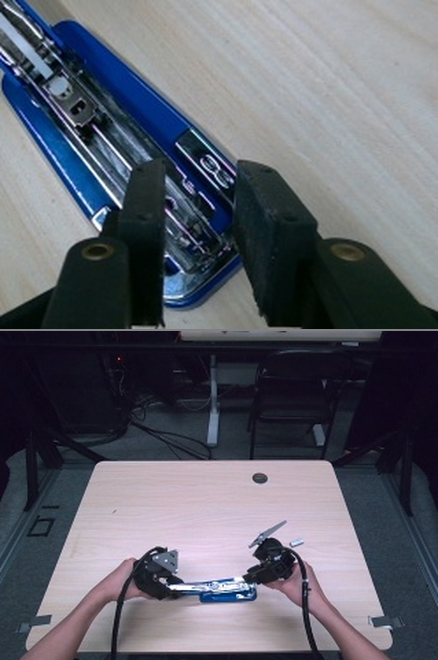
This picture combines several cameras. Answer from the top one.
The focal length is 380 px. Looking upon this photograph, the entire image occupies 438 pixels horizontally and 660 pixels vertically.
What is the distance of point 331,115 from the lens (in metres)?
0.158

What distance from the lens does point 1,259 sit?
0.522ft

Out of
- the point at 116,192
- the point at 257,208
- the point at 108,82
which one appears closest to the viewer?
the point at 257,208

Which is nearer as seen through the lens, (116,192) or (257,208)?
(257,208)

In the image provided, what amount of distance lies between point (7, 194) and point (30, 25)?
0.249 feet

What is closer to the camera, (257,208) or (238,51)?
(257,208)

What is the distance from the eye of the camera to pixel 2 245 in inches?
6.32

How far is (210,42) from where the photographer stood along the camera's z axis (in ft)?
0.561

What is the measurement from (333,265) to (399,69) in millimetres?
119

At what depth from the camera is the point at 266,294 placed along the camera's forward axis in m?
0.075

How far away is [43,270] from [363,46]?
0.534 ft

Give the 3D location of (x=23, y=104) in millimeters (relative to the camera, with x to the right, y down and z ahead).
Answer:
(-86, -26, 159)

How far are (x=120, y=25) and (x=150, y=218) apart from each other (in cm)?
13.4

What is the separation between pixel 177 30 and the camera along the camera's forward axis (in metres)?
0.174

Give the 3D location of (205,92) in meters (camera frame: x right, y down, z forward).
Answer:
(-0.007, -0.031, 0.166)

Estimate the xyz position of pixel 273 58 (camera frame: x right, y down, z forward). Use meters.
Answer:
(0.022, -0.045, 0.166)

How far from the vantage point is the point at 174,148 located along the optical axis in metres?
0.148

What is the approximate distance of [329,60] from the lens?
16.3 centimetres

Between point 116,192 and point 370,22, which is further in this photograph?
point 370,22

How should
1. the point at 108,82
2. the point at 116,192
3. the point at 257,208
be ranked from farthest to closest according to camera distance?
the point at 108,82 > the point at 116,192 > the point at 257,208

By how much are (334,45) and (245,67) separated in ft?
0.122

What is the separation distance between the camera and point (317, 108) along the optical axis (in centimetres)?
15.9

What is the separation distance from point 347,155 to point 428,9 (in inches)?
2.68
